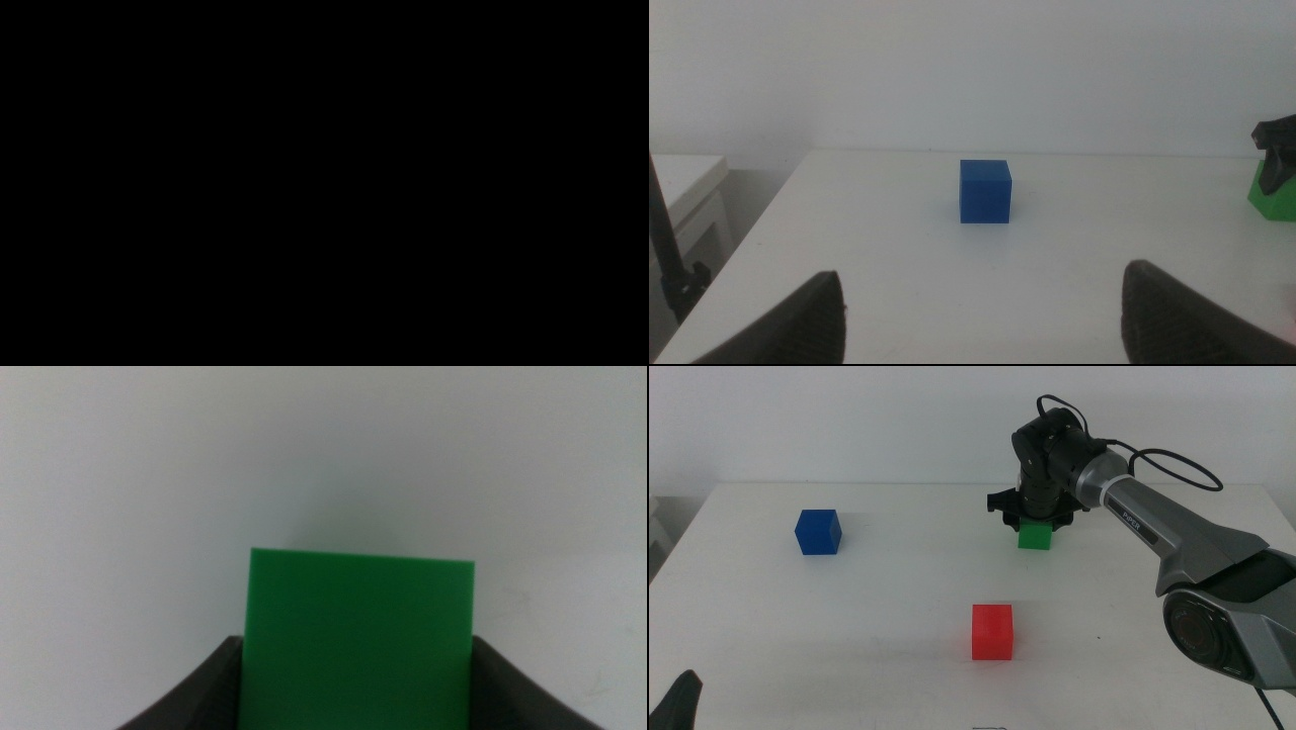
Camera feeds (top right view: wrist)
Q1. I need the approach-axis distance from the fingertips to the blue cube near (985, 190). No need to be exact.
A1. around 333 millimetres

